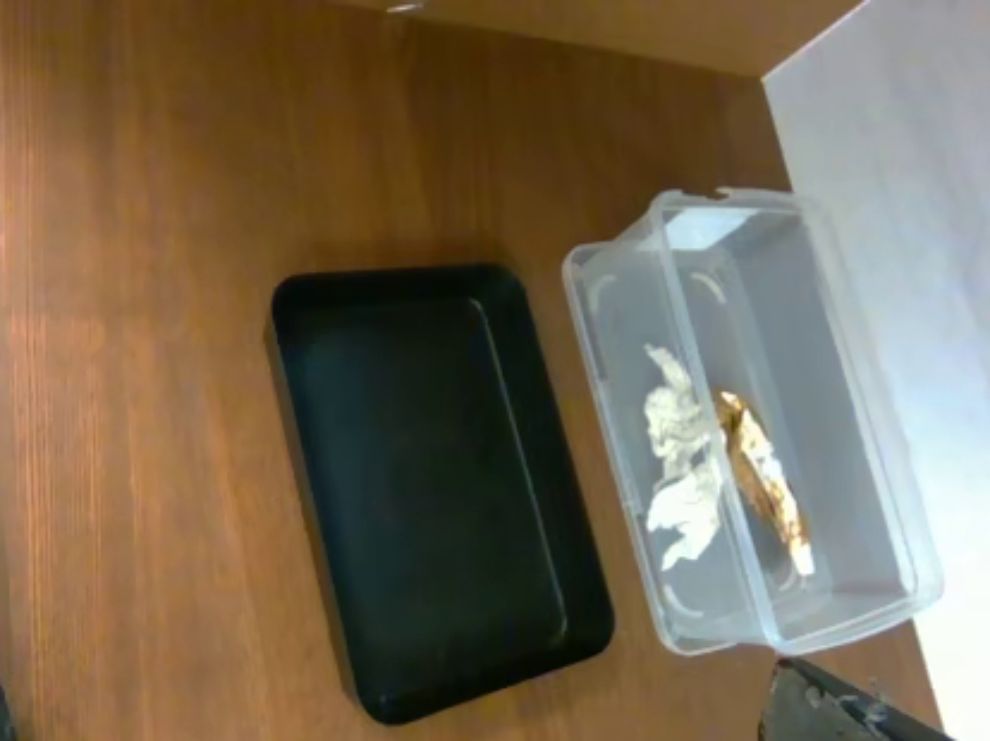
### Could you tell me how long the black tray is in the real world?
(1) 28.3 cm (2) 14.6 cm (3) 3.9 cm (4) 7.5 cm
(1) 28.3 cm

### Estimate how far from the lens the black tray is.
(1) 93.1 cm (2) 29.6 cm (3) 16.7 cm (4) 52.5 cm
(4) 52.5 cm

